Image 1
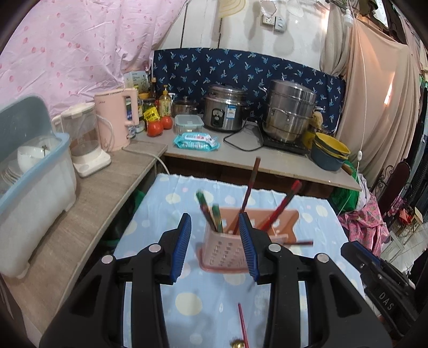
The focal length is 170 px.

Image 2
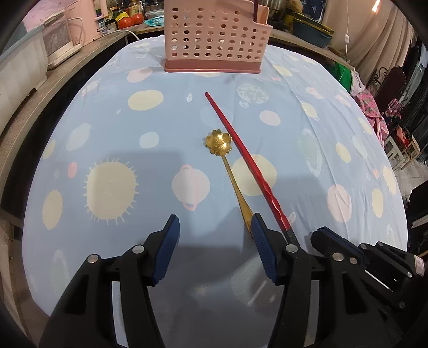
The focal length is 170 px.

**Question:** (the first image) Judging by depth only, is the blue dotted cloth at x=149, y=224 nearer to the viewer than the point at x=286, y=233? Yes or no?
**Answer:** no

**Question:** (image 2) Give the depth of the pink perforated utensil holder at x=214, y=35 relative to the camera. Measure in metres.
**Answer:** ~0.19 m

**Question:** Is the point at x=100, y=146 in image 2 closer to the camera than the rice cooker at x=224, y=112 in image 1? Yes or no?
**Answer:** yes

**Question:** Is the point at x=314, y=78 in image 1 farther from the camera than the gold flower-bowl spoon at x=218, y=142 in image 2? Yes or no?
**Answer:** yes

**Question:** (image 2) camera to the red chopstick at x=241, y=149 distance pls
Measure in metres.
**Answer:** ~0.17 m

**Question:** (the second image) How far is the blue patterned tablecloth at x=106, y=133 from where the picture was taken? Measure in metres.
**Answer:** ~0.17 m

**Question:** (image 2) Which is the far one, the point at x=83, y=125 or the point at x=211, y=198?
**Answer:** the point at x=83, y=125

